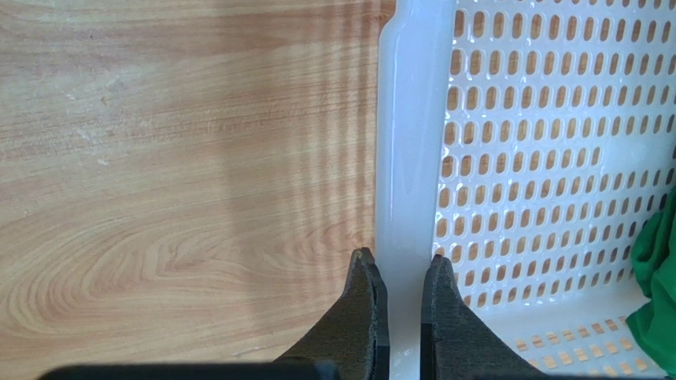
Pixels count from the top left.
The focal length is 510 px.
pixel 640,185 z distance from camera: 10.3 inches.
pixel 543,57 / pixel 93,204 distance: 7.8 inches.
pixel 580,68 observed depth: 8.9 inches.
